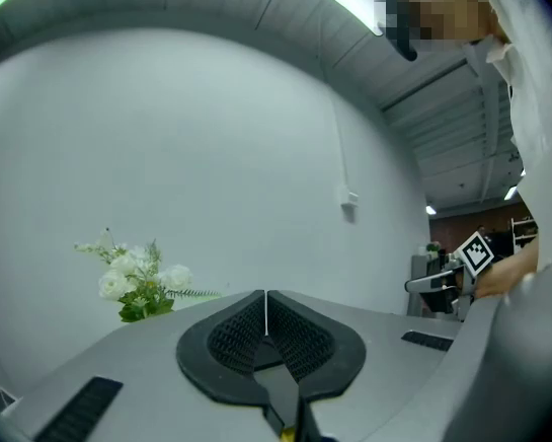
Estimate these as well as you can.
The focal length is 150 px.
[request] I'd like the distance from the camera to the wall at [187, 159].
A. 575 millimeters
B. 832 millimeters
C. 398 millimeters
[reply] C
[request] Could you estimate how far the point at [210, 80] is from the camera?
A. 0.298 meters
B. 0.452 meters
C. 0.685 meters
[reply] B
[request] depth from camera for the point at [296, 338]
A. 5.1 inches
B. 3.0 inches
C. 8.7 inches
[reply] B
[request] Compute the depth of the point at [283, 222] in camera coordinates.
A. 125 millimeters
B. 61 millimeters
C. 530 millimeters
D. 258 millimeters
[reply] C
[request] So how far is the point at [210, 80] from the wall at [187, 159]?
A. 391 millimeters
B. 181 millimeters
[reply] A
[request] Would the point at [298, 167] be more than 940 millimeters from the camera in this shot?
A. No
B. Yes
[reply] A
